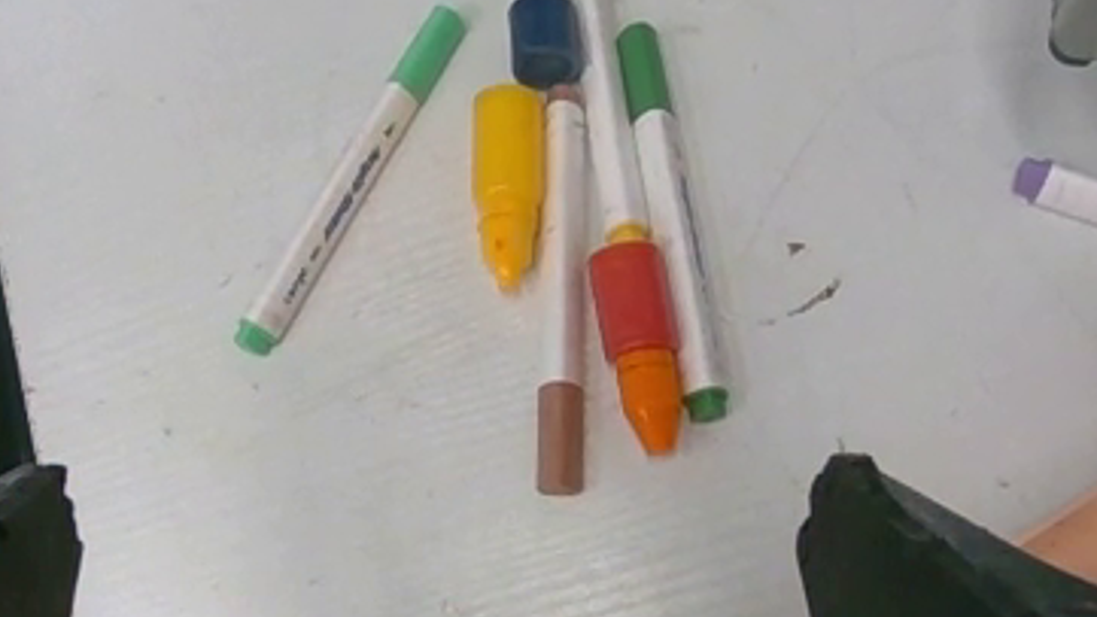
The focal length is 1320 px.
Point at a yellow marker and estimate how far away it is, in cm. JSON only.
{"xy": [505, 107], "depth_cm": 38.5}
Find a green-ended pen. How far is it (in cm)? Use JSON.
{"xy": [433, 47], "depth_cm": 40.7}
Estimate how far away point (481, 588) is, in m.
0.363
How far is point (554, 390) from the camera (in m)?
0.366
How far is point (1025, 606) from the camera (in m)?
0.098
